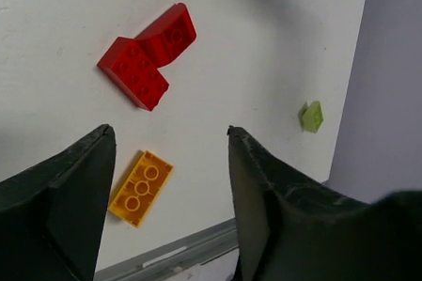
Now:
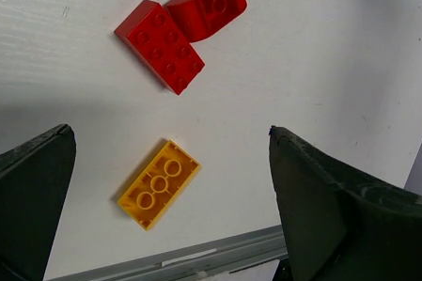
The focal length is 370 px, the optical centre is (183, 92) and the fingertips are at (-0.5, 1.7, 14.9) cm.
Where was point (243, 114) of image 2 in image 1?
[200, 122]
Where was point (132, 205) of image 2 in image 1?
[121, 209]
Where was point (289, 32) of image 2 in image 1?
[228, 53]
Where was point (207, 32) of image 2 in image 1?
[169, 58]
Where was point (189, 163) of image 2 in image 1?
[165, 167]
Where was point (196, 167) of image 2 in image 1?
[171, 169]
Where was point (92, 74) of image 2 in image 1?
[82, 101]
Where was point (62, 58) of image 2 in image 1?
[59, 90]
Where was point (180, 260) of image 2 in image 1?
[157, 261]
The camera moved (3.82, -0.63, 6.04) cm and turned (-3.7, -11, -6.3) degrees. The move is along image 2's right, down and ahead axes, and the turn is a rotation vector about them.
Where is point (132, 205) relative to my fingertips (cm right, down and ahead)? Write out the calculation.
Match in image 1: (121, 209)
Lens distortion: small
Without the rotation = (121, 209) rotated by (3.7, 11, 6.3) degrees = (182, 178)
Parallax in x = 182 - 132 = 50 px
Pixels from centre = 182 - 183 = -1 px
Depth = (focal length * move right - pixels from centre * move ahead) / parallax = (370 * 3.82 - (-1) * 6.04) / 50 = (1413.4 - (-6.04)) / 50 = 1419.44 / 50 = 28.4 cm
Right of the camera = (x - centre x) * depth / focal length = (132 - 183) * 28.4 / 370 = -3.9 cm
Down from the camera = (y - centre y) * depth / focal length = (205 - 92) * 28.4 / 370 = 8.7 cm
Offset = (right, down, depth) - fingertips = (-3.9, 8.7, 28.4) - (-0.5, 1.7, 14.9) = (-3.4, 7.0, 13.5) cm
Between the fingers? no
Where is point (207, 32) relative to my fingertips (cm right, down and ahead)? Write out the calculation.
Match in image 1: (169, 58)
Lens distortion: small
Without the rotation = (169, 58) rotated by (3.7, 11, 6.3) degrees = (246, 36)
Parallax in x = 246 - 207 = 39 px
Pixels from centre = 246 - 183 = 63 px
Depth = (focal length * move right - pixels from centre * move ahead) / parallax = (370 * 3.82 - 63 * 6.04) / 39 = (1413.4 - 380.52) / 39 = 1032.88 / 39 = 26.5 cm
Right of the camera = (x - centre x) * depth / focal length = (207 - 183) * 26.5 / 370 = 1.7 cm
Down from the camera = (y - centre y) * depth / focal length = (32 - 92) * 26.5 / 370 = -4.3 cm
Offset = (right, down, depth) - fingertips = (1.7, -4.3, 26.5) - (-0.5, 1.7, 14.9) = (2.2, -6.0, 11.6) cm
Between the fingers? no
